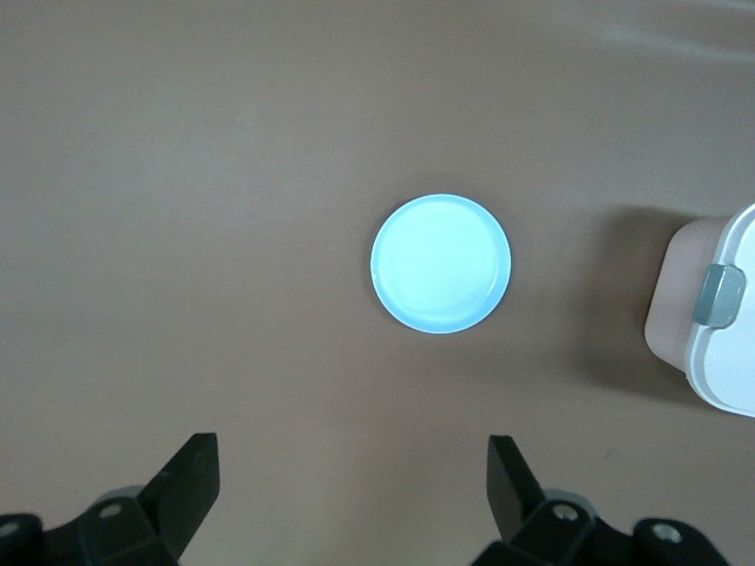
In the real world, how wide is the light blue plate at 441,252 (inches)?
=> ~7.3 in
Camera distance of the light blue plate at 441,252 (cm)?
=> ~61.8 cm
